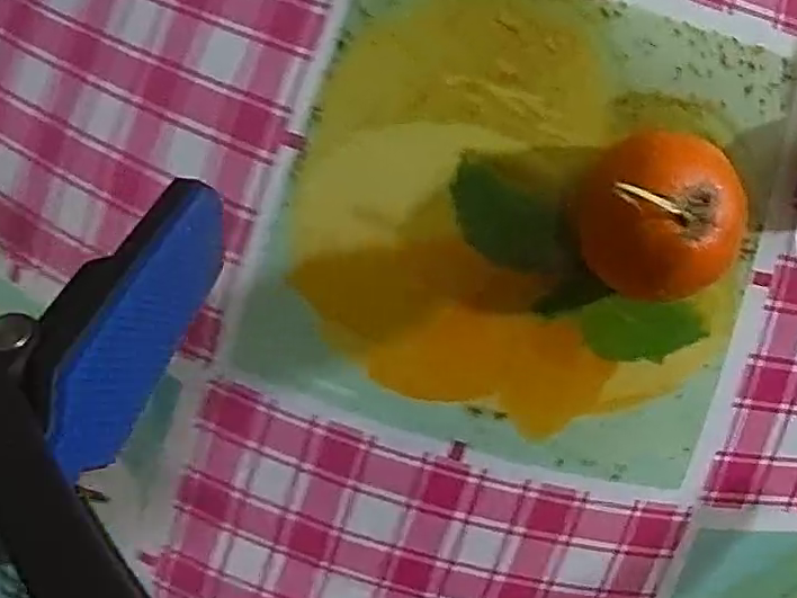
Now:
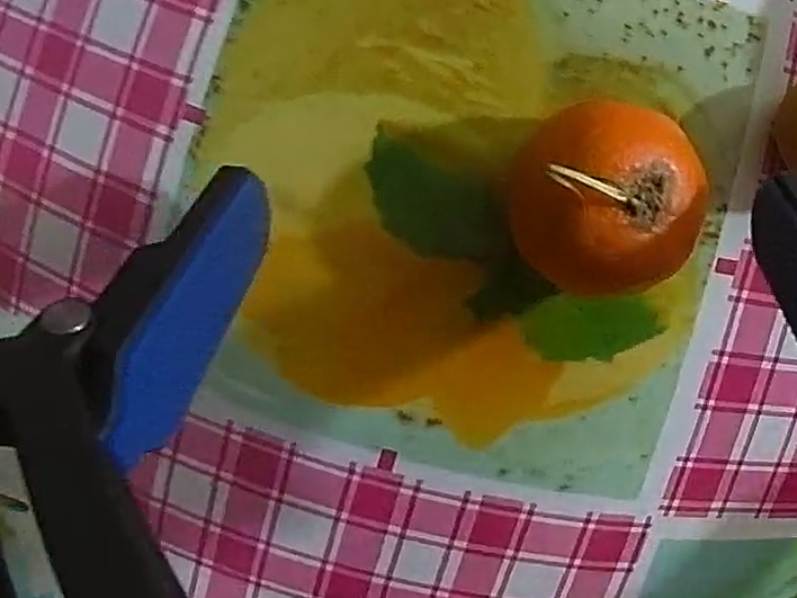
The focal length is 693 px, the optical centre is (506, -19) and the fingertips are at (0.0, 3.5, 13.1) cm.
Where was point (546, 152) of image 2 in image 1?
[610, 174]
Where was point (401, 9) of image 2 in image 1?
[482, 51]
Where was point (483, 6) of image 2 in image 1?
[552, 48]
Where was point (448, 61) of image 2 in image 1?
[522, 97]
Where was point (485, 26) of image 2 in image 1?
[555, 66]
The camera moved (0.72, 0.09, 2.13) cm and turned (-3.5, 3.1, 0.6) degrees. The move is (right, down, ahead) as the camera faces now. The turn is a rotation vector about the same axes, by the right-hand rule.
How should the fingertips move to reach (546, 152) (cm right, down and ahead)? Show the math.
Match in image 1: (610, 174)
Lens distortion: too large to triangulate
Depth ≈ 11.3 cm
Right of the camera = (x - centre x) · depth / focal length = (546 - 506) · 11.3 / 693 = 0.7 cm
Down from the camera = (y - centre y) · depth / focal length = (152 - (-19)) · 11.3 / 693 = 2.8 cm
Offset = (right, down, depth) - fingertips = (0.7, 2.8, 11.3) - (0.0, 3.5, 13.1) = (0.7, -0.7, -1.8) cm
Between the fingers? maybe
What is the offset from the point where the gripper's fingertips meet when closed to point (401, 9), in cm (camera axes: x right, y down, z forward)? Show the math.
Match in image 1: (482, 51)
Lens distortion: small
Corrected for the turn = (482, 51) rotated by (3.5, -3.1, -0.6) degrees = (445, 9)
Parallax in x = 445 - 401 = 44 px
Pixels from centre = 445 - 506 = -61 px
Depth = (focal length · move right - pixels from centre · move ahead) / parallax = (693 · 0.72 - (-61) · 2.13) / 44 = (498.96 - (-129.93)) / 44 = 628.89 / 44 = 14.3 cm
Right of the camera = (x - centre x) · depth / focal length = (401 - 506) · 14.3 / 693 = -2.2 cm
Down from the camera = (y - centre y) · depth / focal length = (9 - (-19)) · 14.3 / 693 = 0.6 cm
Offset = (right, down, depth) - fingertips = (-2.2, 0.6, 14.3) - (0.0, 3.5, 13.1) = (-2.2, -2.9, 1.2) cm
Between the fingers? no
